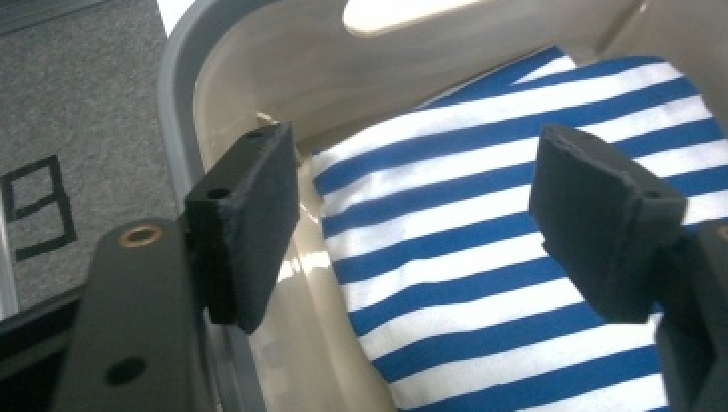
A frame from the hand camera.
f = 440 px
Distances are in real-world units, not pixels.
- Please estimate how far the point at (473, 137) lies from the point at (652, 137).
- 7 cm.
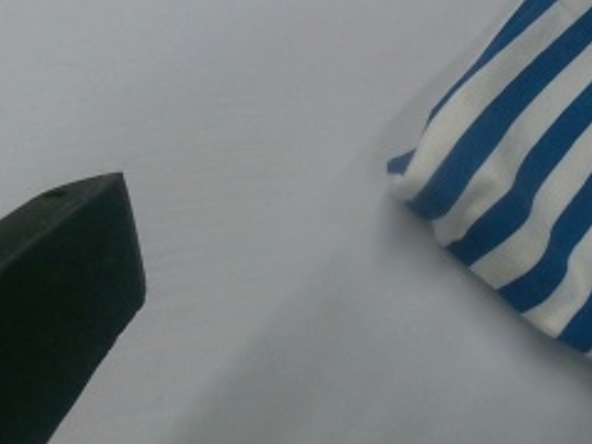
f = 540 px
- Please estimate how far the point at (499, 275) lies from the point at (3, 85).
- 17 cm.
